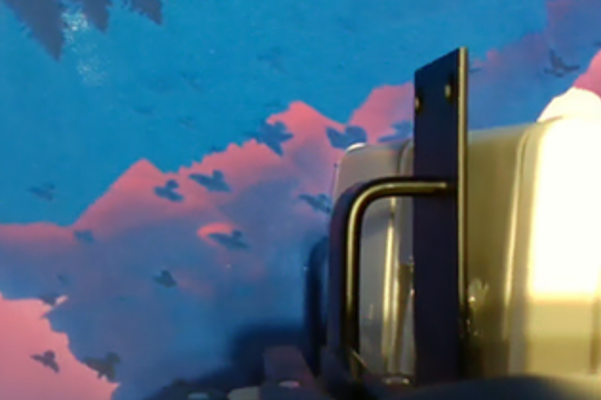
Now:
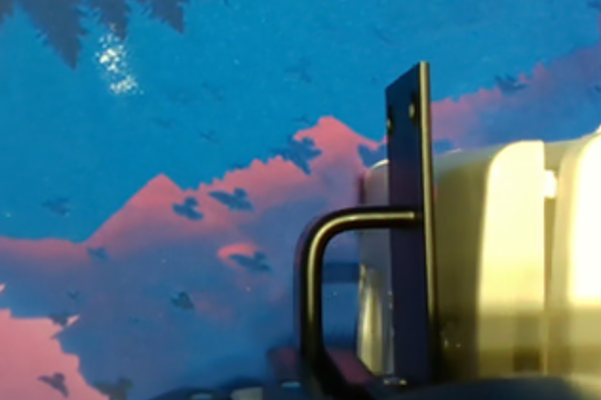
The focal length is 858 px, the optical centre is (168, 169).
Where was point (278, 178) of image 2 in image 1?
[253, 160]
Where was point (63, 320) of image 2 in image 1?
[52, 301]
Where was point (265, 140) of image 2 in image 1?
[240, 124]
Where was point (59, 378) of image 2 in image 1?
[50, 355]
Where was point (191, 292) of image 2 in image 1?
[173, 270]
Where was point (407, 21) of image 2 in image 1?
[371, 11]
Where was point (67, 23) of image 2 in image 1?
[50, 17]
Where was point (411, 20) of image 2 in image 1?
[375, 9]
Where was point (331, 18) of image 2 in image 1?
[301, 8]
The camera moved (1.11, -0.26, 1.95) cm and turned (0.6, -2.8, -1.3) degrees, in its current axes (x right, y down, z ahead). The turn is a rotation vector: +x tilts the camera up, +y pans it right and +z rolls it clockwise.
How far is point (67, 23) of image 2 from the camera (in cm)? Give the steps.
Match in image 1: (50, 17)
Lens distortion: small
Corrected for the turn = (50, 17) rotated by (-0.6, 2.8, 1.3) degrees = (96, 25)
Parallax in x = 96 − 67 = 29 px
Pixels from centre = 96 − 168 = -72 px
Depth = (focal length × move right − pixels from centre × move ahead) ÷ parallax = (858 × 1.11 − (-72) × 1.95) ÷ 29 = (952.38 − (-140.4)) ÷ 29 = 1092.78 ÷ 29 = 37.7 cm
